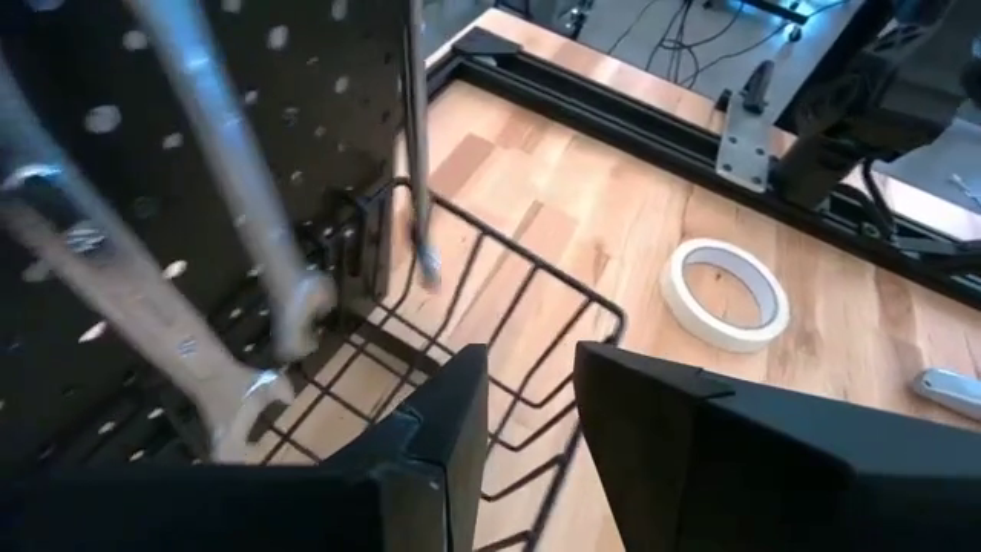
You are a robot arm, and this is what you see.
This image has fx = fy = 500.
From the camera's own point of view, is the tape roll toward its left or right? right
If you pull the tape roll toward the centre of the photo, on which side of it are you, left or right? left
